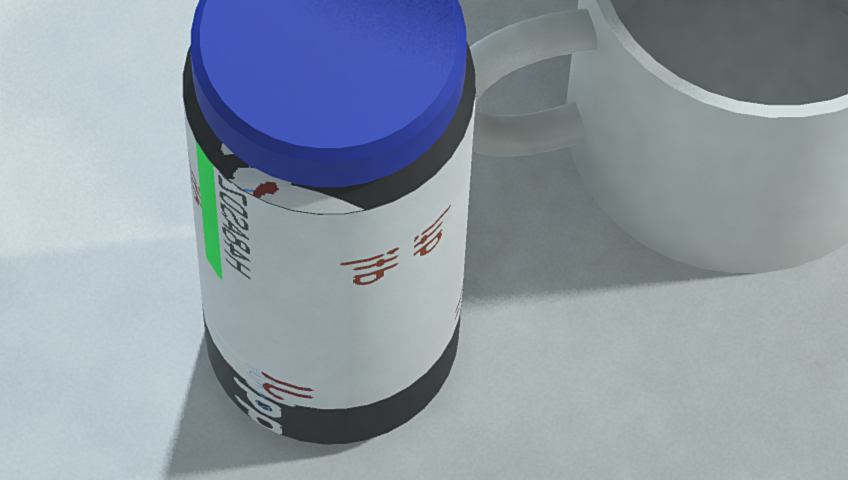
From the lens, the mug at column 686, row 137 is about 0.763 m away.
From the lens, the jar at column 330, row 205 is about 0.679 m away.
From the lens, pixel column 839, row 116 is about 0.749 m away.
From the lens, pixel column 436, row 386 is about 0.789 m away.
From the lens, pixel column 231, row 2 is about 0.678 m away.
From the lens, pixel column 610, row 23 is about 0.755 m away.
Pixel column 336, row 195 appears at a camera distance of 0.679 m.
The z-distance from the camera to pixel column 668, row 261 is 0.817 m.
